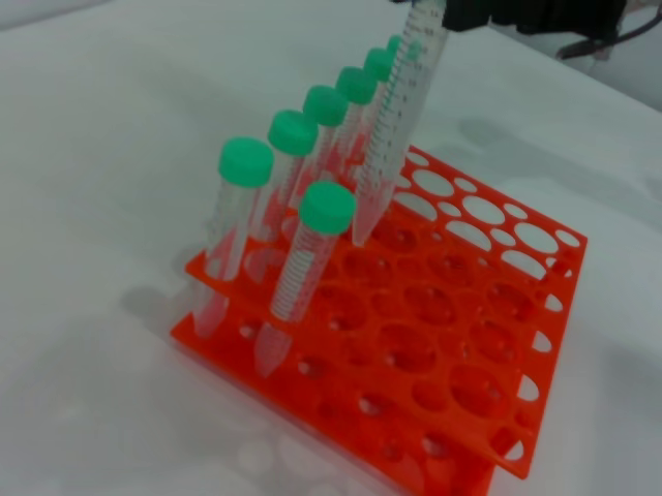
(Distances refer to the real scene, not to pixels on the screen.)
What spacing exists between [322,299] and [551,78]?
61.4 centimetres

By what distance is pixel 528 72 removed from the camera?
77.4 cm

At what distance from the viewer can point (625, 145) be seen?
2.297 ft

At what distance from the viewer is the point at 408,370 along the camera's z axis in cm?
27.9

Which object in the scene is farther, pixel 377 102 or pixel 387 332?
pixel 377 102

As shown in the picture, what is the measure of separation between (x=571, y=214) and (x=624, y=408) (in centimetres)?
20.7

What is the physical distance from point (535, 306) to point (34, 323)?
0.255m

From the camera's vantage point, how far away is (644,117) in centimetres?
78.9

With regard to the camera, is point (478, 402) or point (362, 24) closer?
point (478, 402)

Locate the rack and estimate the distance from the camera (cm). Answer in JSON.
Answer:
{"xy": [471, 357], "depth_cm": 29.4}

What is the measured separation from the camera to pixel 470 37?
804 millimetres

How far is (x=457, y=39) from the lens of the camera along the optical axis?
782 millimetres

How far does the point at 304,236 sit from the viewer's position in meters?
0.244

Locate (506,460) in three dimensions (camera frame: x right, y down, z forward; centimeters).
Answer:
(7.3, 8.4, 25.4)

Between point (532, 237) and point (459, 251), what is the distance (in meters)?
0.145

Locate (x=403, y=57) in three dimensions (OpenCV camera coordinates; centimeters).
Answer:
(3.7, -9.1, 29.5)

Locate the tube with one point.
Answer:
[396, 130]

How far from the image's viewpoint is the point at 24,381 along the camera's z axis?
0.269 metres

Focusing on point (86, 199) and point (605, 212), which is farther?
point (605, 212)
